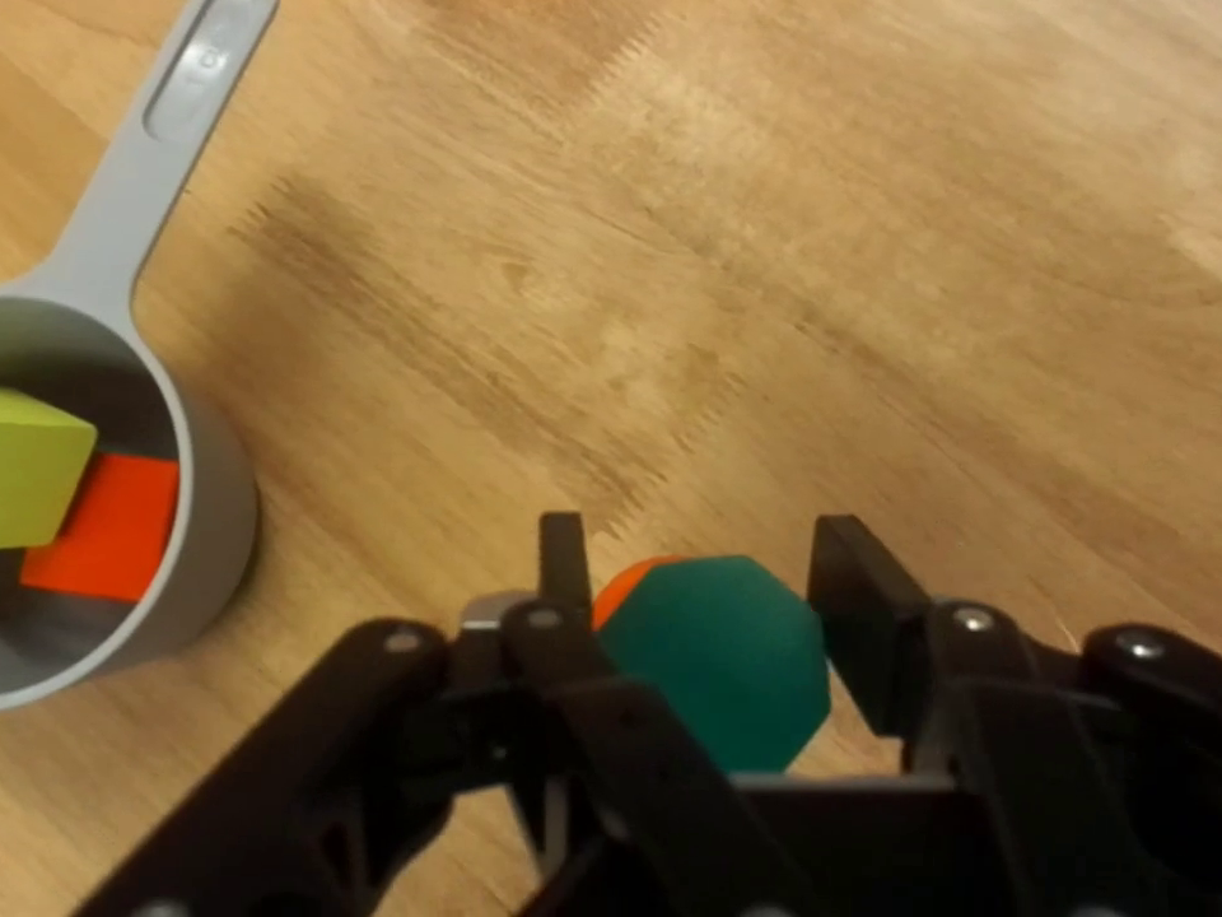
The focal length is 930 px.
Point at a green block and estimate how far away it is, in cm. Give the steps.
Location: (709, 634)
Edges: (647, 572), (813, 733)
Apparent size = sqrt((813 - 647)^2 + (733 - 572)^2) = 231 px
Real size ≈ 3.7 cm
Depth = focal length * real size / apparent size = 930 * 3.7 / 231 = 14.9 cm
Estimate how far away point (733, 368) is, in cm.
24.2
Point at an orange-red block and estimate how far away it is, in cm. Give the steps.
Location: (103, 555)
Edges: (89, 594), (112, 454)
Apparent size = sqrt((112 - 89)^2 + (594 - 454)^2) = 142 px
Real size ≈ 3.2 cm
Depth = focal length * real size / apparent size = 930 * 3.2 / 142 = 21.0 cm
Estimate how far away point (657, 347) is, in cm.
24.5
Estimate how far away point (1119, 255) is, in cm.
24.0
